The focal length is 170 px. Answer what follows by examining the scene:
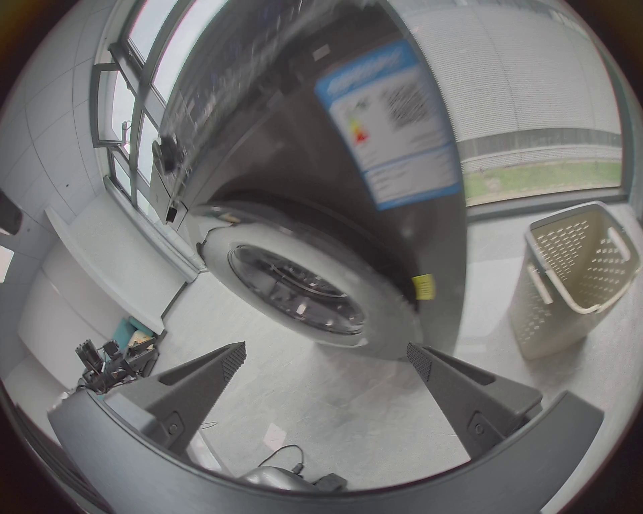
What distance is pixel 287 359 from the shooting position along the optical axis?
30.99 inches

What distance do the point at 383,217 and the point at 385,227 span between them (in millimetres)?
11

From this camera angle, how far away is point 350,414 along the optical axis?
0.478 m

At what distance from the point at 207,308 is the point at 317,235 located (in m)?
2.191

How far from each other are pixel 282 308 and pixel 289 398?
501 millimetres

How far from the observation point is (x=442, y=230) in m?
0.137

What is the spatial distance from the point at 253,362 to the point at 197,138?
108.7 centimetres

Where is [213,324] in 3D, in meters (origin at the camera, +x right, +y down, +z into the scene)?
(-1.036, 0.653, 1.432)

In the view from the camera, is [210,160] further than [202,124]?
Yes

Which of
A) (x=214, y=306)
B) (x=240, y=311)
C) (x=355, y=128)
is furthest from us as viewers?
(x=214, y=306)

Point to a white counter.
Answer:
(100, 267)

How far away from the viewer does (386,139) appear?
0.339 ft

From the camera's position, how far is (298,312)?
1.578 ft

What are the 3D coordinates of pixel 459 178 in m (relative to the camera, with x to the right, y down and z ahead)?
(0.102, -0.058, 0.101)

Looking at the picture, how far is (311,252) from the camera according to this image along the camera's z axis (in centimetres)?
15.6

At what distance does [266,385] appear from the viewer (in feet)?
2.388

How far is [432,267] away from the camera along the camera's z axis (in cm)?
17.2

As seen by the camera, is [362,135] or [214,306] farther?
[214,306]
